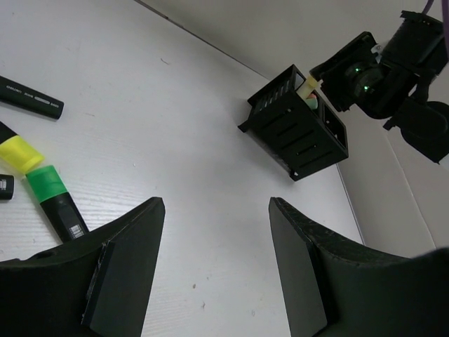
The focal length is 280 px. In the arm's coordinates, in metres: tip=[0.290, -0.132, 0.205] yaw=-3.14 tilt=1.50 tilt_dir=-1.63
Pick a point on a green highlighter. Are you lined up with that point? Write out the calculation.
Green highlighter: at (55, 200)
Where the gripper would land if it went straight down: (93, 271)
Error right in the picture ≈ -0.057 m
Error up in the picture ≈ 0.054 m
Picture right, in the arm's axes = (cos(yaw), sin(yaw)) = (cos(-3.14), sin(-3.14)) = (-1.000, -0.002)
Picture up, in the arm's axes = (-sin(yaw), cos(yaw)) = (0.002, -1.000)
Move = error right × picture right + error up × picture up = -0.057 × (-1.000, -0.002) + 0.054 × (0.002, -1.000) = (0.057, -0.054) m
New position = tip + move = (0.290, -0.132) + (0.057, -0.054) = (0.347, -0.186) m
Distance to move = √(0.057² + (-0.054)²) = 0.079 m
Lined up (within 0.02 m)? 0.079 ≥ 0.02, so no
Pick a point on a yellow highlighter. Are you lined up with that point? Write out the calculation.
Yellow highlighter: at (18, 153)
Where the gripper would land if it went straight down: (93, 271)
Error right in the picture ≈ -0.099 m
Error up in the picture ≈ 0.089 m
Picture right, in the arm's axes = (cos(yaw), sin(yaw)) = (cos(-3.14), sin(-3.14)) = (-1.000, -0.002)
Picture up, in the arm's axes = (-sin(yaw), cos(yaw)) = (0.002, -1.000)
Move = error right × picture right + error up × picture up = -0.099 × (-1.000, -0.002) + 0.089 × (0.002, -1.000) = (0.099, -0.089) m
New position = tip + move = (0.290, -0.132) + (0.099, -0.089) = (0.389, -0.221) m
Distance to move = √(0.099² + (-0.089)²) = 0.133 m
Lined up (within 0.02 m)? 0.133 ≥ 0.02, so no
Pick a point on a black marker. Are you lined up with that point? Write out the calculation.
Black marker: at (32, 98)
Where the gripper would land if it went straight down: (93, 271)
Error right in the picture ≈ -0.111 m
Error up in the picture ≈ 0.156 m
Picture right, in the arm's axes = (cos(yaw), sin(yaw)) = (cos(-3.14), sin(-3.14)) = (-1.000, -0.002)
Picture up, in the arm's axes = (-sin(yaw), cos(yaw)) = (0.002, -1.000)
Move = error right × picture right + error up × picture up = -0.111 × (-1.000, -0.002) + 0.156 × (0.002, -1.000) = (0.111, -0.156) m
New position = tip + move = (0.290, -0.132) + (0.111, -0.156) = (0.401, -0.288) m
Distance to move = √(0.111² + (-0.156)²) = 0.191 m
Lined up (within 0.02 m)? 0.191 ≥ 0.02, so no
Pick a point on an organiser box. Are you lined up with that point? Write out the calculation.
Organiser box: at (295, 130)
Where the gripper would land if it went straight down: (93, 271)
Error right in the picture ≈ 0.278 m
Error up in the picture ≈ 0.293 m
Picture right, in the arm's axes = (cos(yaw), sin(yaw)) = (cos(-3.14), sin(-3.14)) = (-1.000, -0.002)
Picture up, in the arm's axes = (-sin(yaw), cos(yaw)) = (0.002, -1.000)
Move = error right × picture right + error up × picture up = 0.278 × (-1.000, -0.002) + 0.293 × (0.002, -1.000) = (-0.277, -0.294) m
New position = tip + move = (0.290, -0.132) + (-0.277, -0.294) = (0.013, -0.426) m
Distance to move = √((-0.277)² + (-0.294)²) = 0.404 m
Lined up (within 0.02 m)? 0.404 ≥ 0.02, so no
